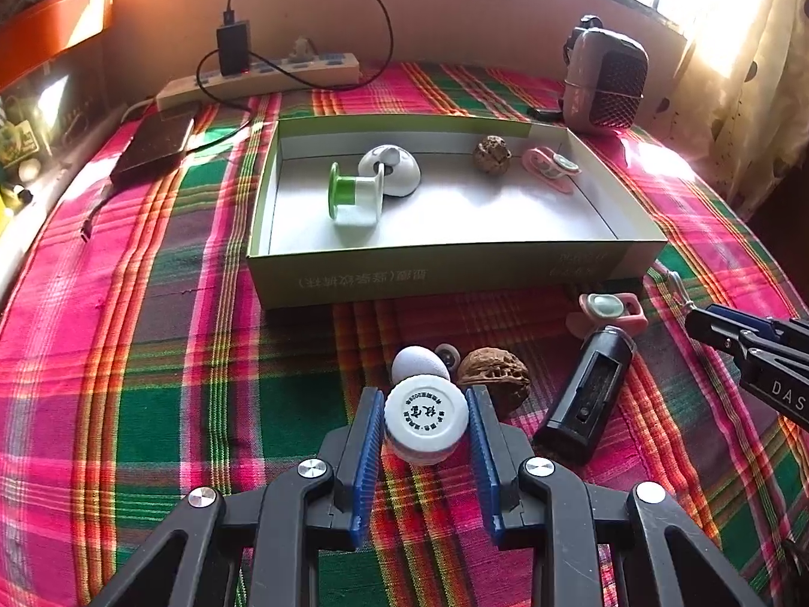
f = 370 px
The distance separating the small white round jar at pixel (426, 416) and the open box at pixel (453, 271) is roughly 3.3 inches.
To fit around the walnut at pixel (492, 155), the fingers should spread 1.1 inches.
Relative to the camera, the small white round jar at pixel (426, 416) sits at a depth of 4.3 inches.
